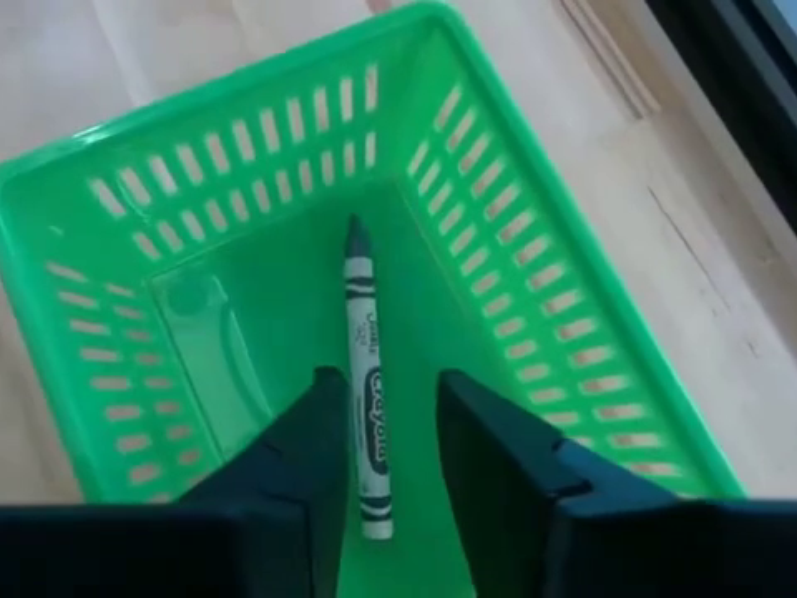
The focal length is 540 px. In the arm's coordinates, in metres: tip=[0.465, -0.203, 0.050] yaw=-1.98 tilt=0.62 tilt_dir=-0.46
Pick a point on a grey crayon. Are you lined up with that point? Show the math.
Grey crayon: at (369, 399)
Spot straight below the gripper: (382, 404)
Gap right in the picture ≈ -0.004 m
Gap up in the picture ≈ 0.002 m
Picture right, in the arm's axes = (cos(yaw), sin(yaw)) = (cos(-1.98), sin(-1.98)) = (-0.398, -0.917)
Picture up, in the arm's axes = (-sin(yaw), cos(yaw)) = (0.917, -0.398)
Move = gap right × picture right + gap up × picture up = -0.004 × (-0.398, -0.917) + 0.002 × (0.917, -0.398) = (0.003, 0.003) m
Goal = tip + move = (0.465, -0.203) + (0.003, 0.003) = (0.468, -0.200) m
Distance to move = √(0.003² + 0.003²) = 0.004 m
Lined up (within 0.02 m)? 0.004 < 0.02, so yes
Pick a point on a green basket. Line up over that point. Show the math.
Green basket: at (563, 359)
Spot straight below the gripper: (382, 404)
Gap right in the picture ≈ 0.044 m
Gap up in the picture ≈ 0.010 m
Picture right, in the arm's axes = (cos(yaw), sin(yaw)) = (cos(-1.98), sin(-1.98)) = (-0.398, -0.917)
Picture up, in the arm's axes = (-sin(yaw), cos(yaw)) = (0.917, -0.398)
Move = gap right × picture right + gap up × picture up = 0.044 × (-0.398, -0.917) + 0.010 × (0.917, -0.398) = (-0.008, -0.044) m
Goal = tip + move = (0.465, -0.203) + (-0.008, -0.044) = (0.457, -0.247) m
Distance to move = √((-0.008)² + (-0.044)²) = 0.045 m
Already lined up (within 0.02 m)? 0.045 ≥ 0.02, so no
